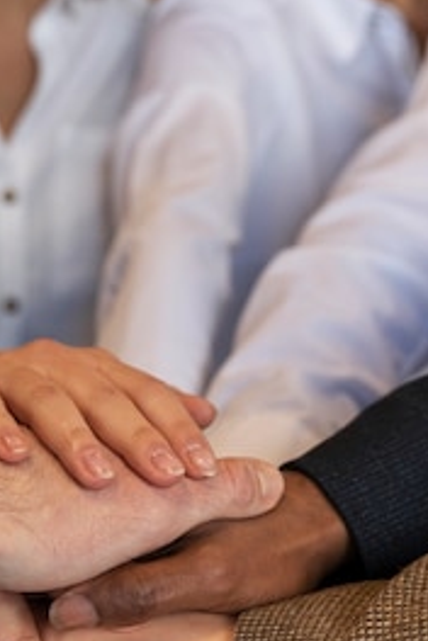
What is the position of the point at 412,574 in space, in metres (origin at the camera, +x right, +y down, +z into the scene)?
(0.12, 0.16, 1.06)

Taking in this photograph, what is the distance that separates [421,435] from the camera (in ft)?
3.88

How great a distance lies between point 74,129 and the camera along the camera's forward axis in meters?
1.87

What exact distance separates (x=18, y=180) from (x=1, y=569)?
2.55 feet

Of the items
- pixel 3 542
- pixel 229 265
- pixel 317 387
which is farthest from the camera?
pixel 229 265

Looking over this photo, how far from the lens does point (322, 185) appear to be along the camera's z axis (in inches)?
73.0

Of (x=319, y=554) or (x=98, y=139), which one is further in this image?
(x=98, y=139)

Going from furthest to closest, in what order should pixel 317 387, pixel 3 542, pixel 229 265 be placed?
pixel 229 265
pixel 317 387
pixel 3 542

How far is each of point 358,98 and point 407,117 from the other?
0.27 meters

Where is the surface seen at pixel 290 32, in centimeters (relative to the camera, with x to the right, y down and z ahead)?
(9, -32, 187)

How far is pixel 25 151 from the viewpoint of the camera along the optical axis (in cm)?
182

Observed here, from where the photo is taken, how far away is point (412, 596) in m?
1.03

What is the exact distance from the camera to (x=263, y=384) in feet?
4.60

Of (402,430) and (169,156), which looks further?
(169,156)

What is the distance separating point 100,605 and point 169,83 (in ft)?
2.53

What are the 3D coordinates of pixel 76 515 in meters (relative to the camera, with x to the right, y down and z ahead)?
(-0.09, 0.13, 1.12)

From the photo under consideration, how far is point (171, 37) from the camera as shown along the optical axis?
1842mm

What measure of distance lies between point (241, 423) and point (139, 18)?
79 centimetres

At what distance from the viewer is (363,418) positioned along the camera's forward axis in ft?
4.00

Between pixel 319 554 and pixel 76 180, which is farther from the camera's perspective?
pixel 76 180

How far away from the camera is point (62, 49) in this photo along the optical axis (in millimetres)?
1884

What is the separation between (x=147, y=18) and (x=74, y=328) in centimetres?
40

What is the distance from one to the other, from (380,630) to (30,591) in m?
0.26
